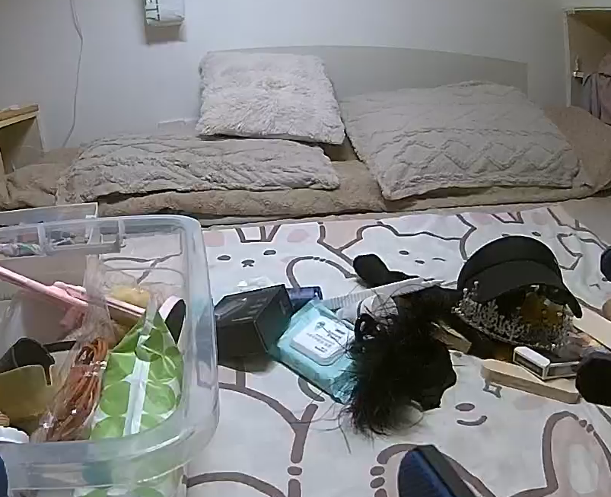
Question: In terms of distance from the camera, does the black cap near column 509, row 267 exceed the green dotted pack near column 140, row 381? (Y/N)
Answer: Y

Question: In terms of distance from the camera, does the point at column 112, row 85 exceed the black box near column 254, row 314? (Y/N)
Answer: Y

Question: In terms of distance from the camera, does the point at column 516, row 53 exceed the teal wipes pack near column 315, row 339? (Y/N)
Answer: Y

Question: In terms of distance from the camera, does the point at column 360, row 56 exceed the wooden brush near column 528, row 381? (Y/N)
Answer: Y

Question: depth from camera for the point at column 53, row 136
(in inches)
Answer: Looks like 52.8 inches.

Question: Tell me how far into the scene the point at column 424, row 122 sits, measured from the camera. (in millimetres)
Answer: 1244 millimetres.

